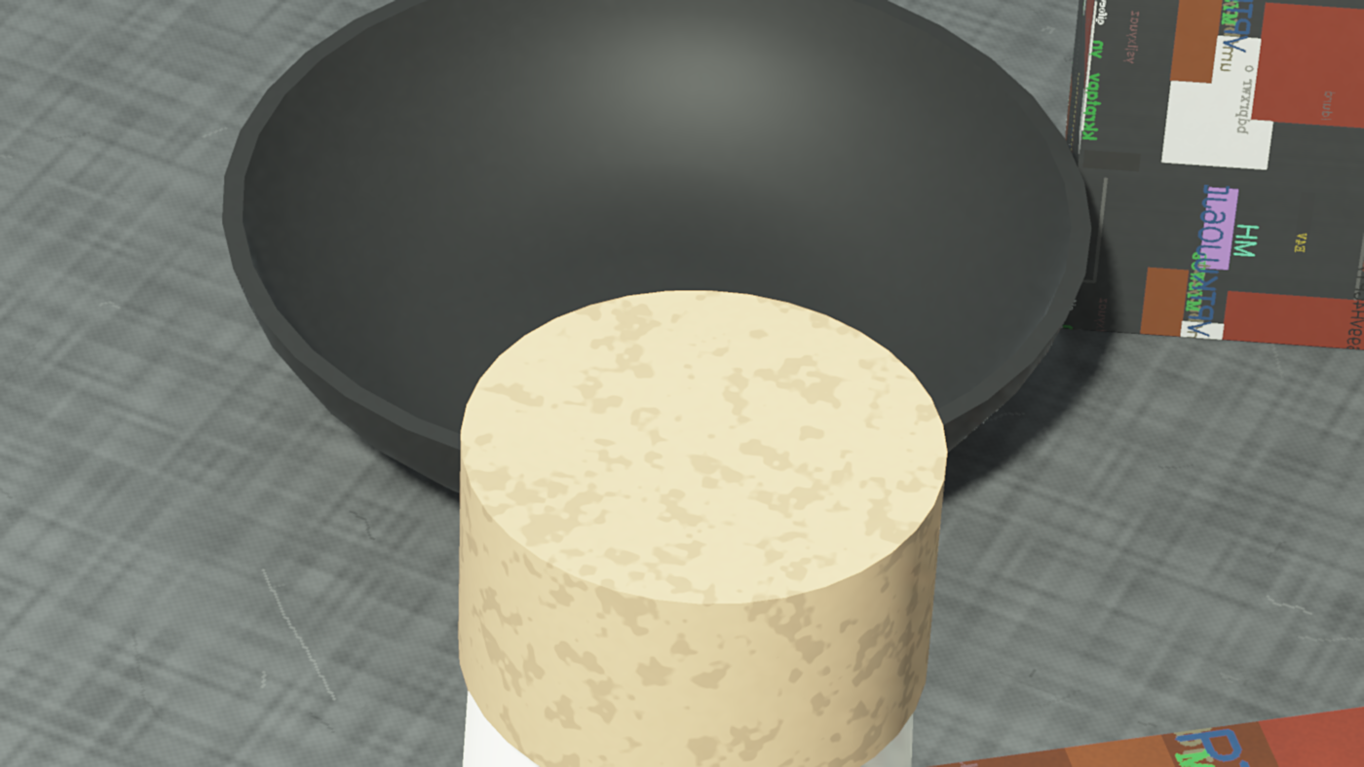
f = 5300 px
Operator: At what distance from the camera does the bowl at pixel x=641, y=182 appear in cm? Format: JSON
Robot: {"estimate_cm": 83.3}
Operator: please estimate depth for the surface at x=378, y=329
Answer in cm. Format: JSON
Robot: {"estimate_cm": 80.0}
Operator: does the surface at x=1259, y=231 sit further than 60cm away from the lens
Format: JSON
Robot: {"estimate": true}
Operator: How far does the surface at x=718, y=85 lie from the point of view of this shot in cm? Format: JSON
Robot: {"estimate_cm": 83.6}
Operator: Determine the distance from the bowl at pixel x=641, y=182 to the surface at x=334, y=319. Answer in cm. Format: JSON
Robot: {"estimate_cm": 6.4}
Operator: So how far away from us is the surface at x=1282, y=661 in this picture in cm? Format: JSON
Robot: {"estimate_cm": 76.1}
